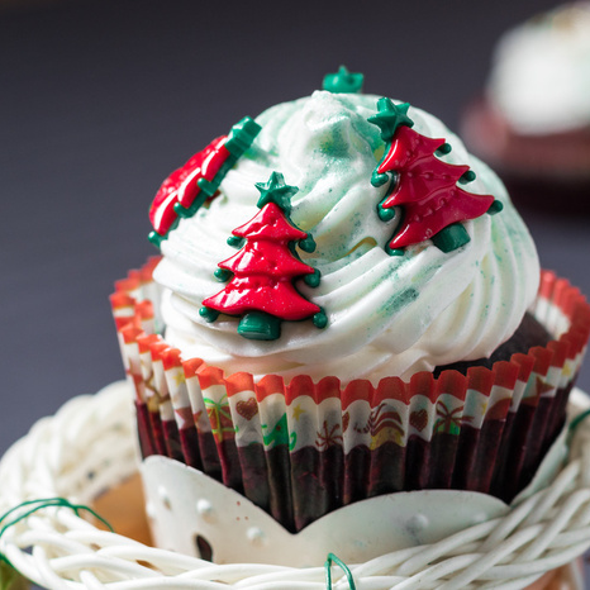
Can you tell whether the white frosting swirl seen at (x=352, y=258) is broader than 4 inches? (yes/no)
no
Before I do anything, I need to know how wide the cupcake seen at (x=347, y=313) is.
approx. 2.5 inches
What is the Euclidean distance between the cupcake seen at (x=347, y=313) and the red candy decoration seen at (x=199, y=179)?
approx. 1.3 inches
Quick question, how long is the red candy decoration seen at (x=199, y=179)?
approx. 0.9 inches
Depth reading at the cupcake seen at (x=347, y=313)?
approx. 8.9 inches
